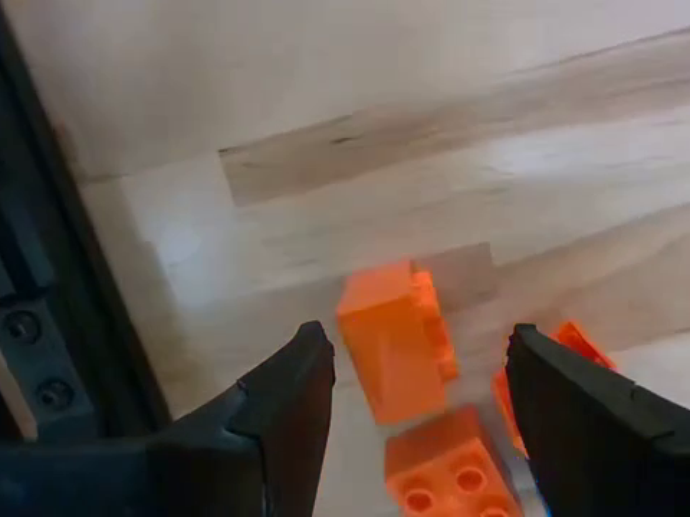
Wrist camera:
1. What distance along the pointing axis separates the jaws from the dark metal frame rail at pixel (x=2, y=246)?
The approach depth from the fingertips to the dark metal frame rail at pixel (x=2, y=246) is about 1.7 centimeters.
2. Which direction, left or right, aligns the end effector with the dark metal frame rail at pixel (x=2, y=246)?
To reach the dark metal frame rail at pixel (x=2, y=246), the hand has to go left.
